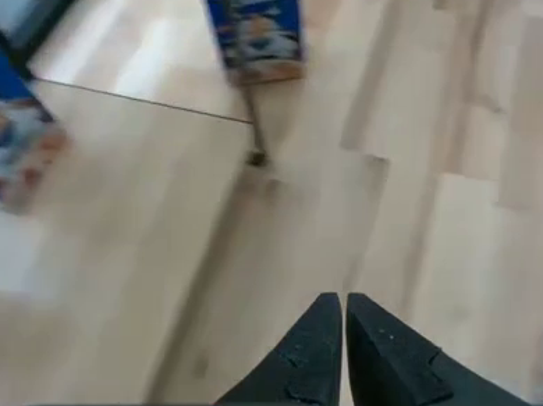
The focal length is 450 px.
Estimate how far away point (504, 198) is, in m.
0.351
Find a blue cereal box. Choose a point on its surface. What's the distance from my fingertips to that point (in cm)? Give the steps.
Where the fingertips would meet: at (343, 312), depth ≈ 11.0 cm
Blue cereal box: at (265, 29), depth ≈ 35.8 cm
Forward = object depth - fingertip depth = 35.8 - 11.0 = 24.8 cm
Right of the fingertips ≈ -3.9 cm
Down from the fingertips ≈ -18.2 cm
Distance = √(forward² + right² + down²) = √(24.8² + (-3.9)² + (-18.2)²) = 31.0 cm
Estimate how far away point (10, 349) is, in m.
0.275
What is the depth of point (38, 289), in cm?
29.1
